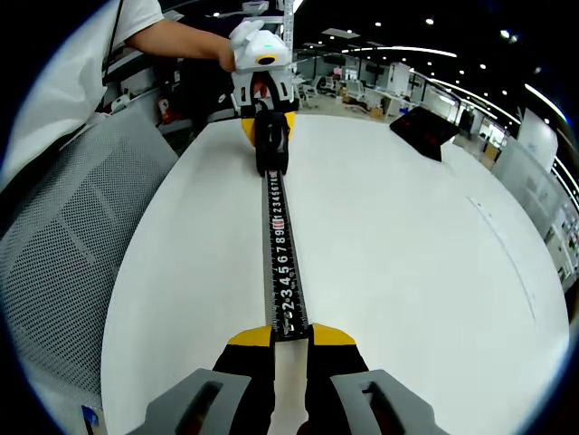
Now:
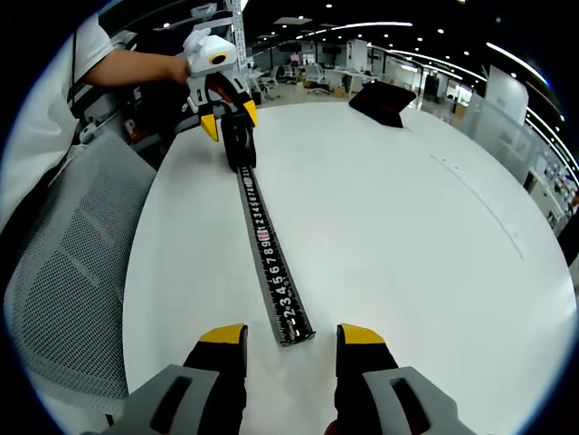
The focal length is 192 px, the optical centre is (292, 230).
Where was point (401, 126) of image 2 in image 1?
[440, 160]
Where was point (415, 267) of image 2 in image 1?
[437, 320]
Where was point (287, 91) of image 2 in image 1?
[325, 102]
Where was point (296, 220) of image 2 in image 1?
[321, 245]
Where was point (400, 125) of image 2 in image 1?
[439, 159]
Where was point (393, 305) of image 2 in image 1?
[407, 359]
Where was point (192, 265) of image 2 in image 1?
[194, 271]
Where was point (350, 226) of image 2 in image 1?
[379, 263]
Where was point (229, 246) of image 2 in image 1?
[240, 258]
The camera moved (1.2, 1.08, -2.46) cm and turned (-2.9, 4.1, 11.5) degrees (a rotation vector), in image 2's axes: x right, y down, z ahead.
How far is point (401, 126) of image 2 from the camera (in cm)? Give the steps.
Same point in image 1: (440, 160)
Lens distortion: too large to triangulate
Depth by eye: about 41.3 cm
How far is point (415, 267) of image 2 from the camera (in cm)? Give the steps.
Same point in image 1: (437, 320)
Lens distortion: too large to triangulate
Depth by eye: about 15.8 cm
